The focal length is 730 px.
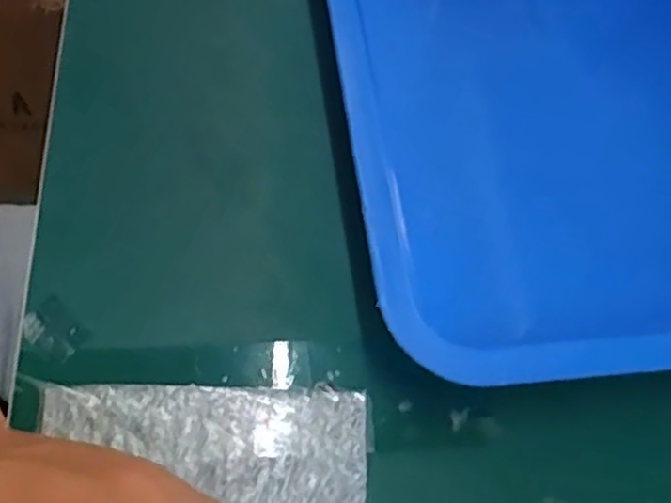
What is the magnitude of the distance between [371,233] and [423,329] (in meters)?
0.043

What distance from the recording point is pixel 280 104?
353 mm

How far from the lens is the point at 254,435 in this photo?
0.922ft

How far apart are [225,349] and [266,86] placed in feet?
0.448

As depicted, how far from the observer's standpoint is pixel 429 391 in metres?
0.299

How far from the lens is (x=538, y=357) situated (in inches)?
10.90

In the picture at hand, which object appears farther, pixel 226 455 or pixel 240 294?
pixel 240 294

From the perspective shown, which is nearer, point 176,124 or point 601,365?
point 601,365

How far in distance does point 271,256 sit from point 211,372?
0.058 m

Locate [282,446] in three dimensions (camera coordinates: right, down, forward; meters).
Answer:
(-0.021, 0.073, 0.282)

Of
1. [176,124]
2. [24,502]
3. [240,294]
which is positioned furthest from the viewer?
[176,124]

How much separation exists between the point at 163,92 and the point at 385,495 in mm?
220

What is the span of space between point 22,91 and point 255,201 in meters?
0.663

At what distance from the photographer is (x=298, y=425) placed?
285 mm

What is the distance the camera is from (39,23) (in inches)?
29.36

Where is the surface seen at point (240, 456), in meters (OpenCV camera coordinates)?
(-0.036, 0.075, 0.277)

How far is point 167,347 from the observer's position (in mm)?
292

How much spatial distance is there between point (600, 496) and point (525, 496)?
3.0 cm

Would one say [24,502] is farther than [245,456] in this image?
No

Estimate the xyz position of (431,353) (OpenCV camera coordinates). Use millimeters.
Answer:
(35, 36, 271)

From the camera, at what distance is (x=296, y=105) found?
35.3 centimetres

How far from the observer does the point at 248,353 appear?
29.7cm

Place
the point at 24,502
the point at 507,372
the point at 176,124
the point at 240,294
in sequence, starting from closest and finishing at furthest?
the point at 24,502 < the point at 507,372 < the point at 240,294 < the point at 176,124
